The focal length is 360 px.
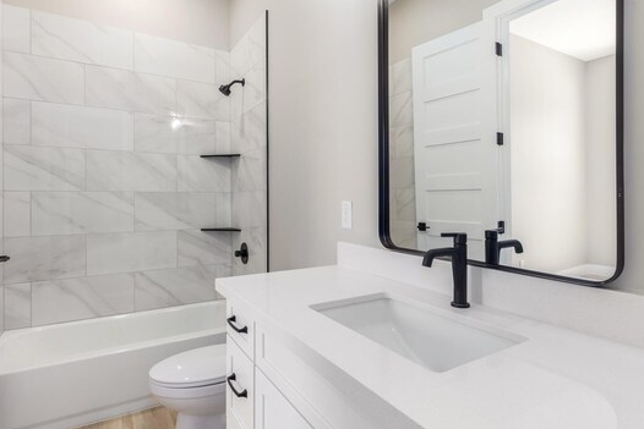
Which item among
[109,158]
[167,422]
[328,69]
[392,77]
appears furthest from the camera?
[109,158]

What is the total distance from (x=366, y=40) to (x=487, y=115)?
630mm

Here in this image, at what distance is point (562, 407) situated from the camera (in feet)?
1.57

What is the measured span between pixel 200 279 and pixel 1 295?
1141 mm

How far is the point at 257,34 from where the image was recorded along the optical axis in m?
2.25

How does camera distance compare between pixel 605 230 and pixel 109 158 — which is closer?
pixel 605 230

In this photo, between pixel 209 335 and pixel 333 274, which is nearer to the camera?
pixel 333 274

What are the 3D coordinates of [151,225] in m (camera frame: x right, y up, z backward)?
(-1.22, -0.07, -2.59)

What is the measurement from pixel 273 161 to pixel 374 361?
1632mm

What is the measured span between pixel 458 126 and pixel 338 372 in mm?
774

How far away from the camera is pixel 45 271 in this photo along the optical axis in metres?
2.29

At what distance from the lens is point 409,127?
3.95 feet

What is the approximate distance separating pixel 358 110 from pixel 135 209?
6.13 ft

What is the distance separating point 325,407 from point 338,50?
53.1 inches

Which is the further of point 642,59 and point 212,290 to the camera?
point 212,290

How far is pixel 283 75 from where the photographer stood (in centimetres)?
196

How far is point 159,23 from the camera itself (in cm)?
254

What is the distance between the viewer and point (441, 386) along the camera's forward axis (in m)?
0.53

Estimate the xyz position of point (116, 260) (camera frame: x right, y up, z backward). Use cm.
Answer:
(-140, -31, -250)

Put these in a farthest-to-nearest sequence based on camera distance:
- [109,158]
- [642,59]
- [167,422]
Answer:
[109,158], [167,422], [642,59]

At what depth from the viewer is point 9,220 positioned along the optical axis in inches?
85.9

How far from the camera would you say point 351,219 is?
4.82 feet

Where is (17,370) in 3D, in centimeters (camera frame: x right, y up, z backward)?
(-148, -76, -181)
